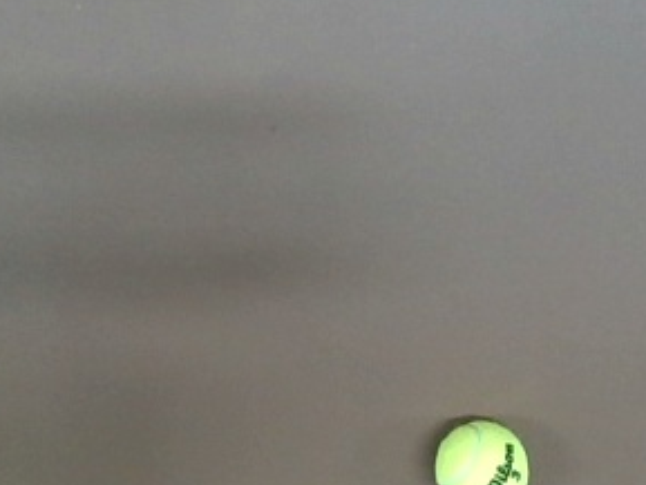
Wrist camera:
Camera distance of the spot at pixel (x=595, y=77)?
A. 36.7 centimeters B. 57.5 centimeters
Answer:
B
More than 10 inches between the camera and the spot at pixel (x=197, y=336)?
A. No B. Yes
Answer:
B
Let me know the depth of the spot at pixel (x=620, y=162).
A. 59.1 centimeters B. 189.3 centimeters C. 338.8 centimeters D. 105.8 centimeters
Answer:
A
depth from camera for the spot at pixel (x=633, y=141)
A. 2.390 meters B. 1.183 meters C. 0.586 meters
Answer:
C
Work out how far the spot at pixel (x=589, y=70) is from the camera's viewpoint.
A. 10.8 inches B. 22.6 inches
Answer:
B
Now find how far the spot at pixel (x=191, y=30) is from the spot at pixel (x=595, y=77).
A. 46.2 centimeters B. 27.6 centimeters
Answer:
B
